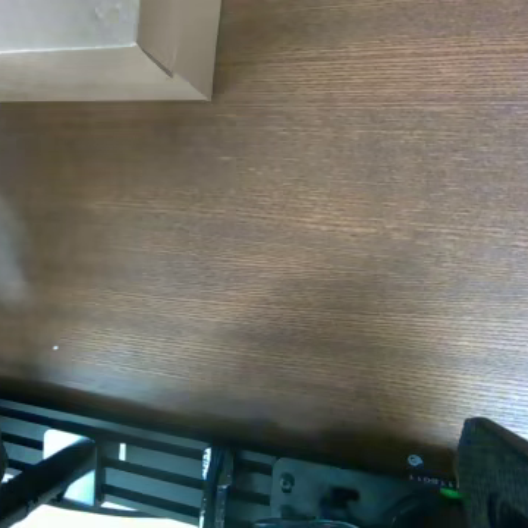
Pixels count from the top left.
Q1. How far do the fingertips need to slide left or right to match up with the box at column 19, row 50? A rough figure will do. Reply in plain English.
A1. The arm's lateral step to align the jaws with the box at column 19, row 50 is 5 inches left.

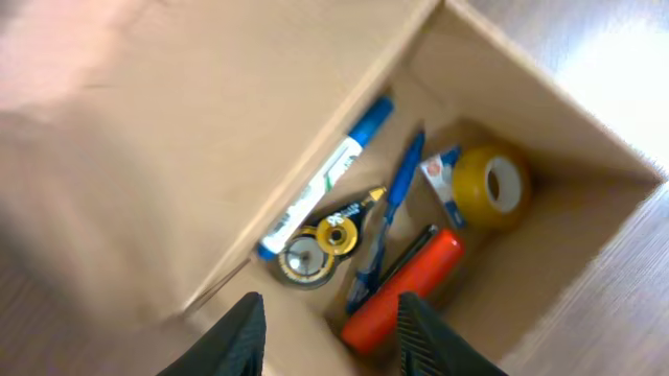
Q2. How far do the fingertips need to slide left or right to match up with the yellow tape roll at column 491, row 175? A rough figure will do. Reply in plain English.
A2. The arm's lateral step to align the jaws with the yellow tape roll at column 491, row 175 is 4 inches right.

